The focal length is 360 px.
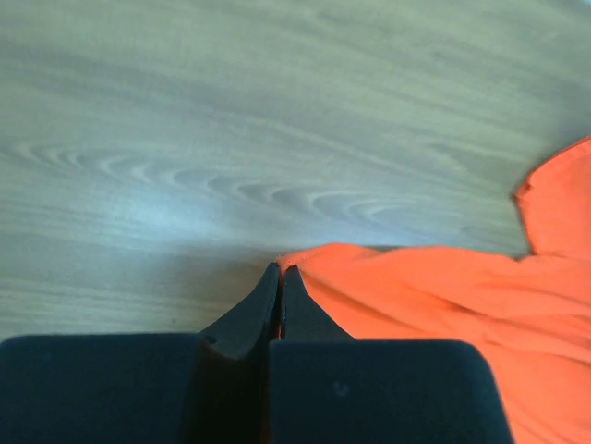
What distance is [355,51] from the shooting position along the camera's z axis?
0.327 meters

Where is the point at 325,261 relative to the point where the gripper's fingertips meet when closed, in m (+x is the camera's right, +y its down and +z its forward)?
(0.028, 0.011, 0.143)

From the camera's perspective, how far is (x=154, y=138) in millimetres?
269

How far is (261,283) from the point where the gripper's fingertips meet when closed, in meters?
0.032

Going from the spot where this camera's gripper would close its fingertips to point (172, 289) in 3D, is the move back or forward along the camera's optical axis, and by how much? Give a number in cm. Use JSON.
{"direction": "forward", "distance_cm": 11.7}

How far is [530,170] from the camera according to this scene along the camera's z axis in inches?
15.13

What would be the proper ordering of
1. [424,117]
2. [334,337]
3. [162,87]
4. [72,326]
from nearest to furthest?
1. [334,337]
2. [72,326]
3. [162,87]
4. [424,117]

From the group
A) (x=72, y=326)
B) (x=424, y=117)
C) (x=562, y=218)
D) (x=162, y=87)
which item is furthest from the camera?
(x=562, y=218)

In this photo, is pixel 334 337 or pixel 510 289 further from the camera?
pixel 510 289

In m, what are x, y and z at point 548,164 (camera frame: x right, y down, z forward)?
(0.268, -0.067, 0.382)

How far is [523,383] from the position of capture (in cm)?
36.1

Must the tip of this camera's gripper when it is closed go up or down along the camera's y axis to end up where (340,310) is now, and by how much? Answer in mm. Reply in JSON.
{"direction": "down", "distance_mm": 52}

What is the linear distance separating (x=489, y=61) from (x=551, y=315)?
27.1cm

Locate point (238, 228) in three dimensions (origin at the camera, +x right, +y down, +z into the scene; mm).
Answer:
(-47, 1, 284)

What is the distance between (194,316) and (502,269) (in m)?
0.286

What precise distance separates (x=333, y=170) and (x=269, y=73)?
97mm

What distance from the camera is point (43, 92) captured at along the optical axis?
0.249m

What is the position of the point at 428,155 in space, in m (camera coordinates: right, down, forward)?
(0.125, -0.068, 0.344)

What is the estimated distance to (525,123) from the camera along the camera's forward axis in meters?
0.386

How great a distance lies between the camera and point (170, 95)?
275 millimetres

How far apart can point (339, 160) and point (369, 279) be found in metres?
0.105

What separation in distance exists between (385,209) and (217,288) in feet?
0.530

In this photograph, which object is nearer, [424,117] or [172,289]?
[172,289]

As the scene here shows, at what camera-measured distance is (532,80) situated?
0.393 m

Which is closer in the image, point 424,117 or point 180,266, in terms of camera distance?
point 180,266

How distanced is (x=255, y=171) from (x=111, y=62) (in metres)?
0.131

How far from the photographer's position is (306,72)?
311 mm
